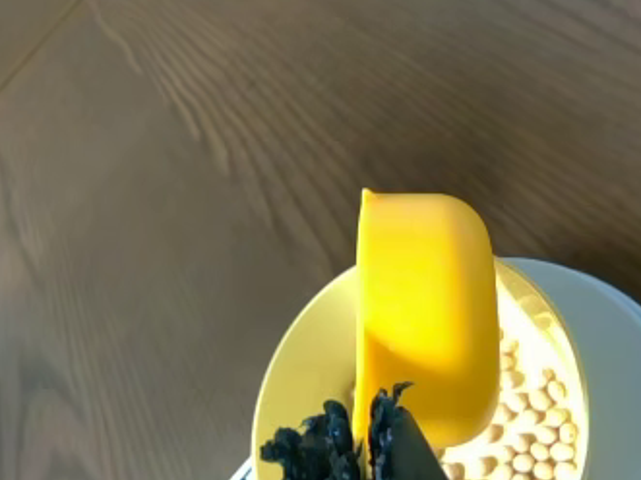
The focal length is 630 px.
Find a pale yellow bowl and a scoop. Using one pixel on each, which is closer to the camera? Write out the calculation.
Pale yellow bowl: pixel (306, 378), depth ≈ 24.5 cm
Scoop: pixel (428, 316), depth ≈ 12.9 cm
Comparison: 12.9 < 24.5
Closer to the camera: scoop
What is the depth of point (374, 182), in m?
0.371
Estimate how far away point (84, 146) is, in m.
0.609
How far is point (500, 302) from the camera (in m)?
0.224
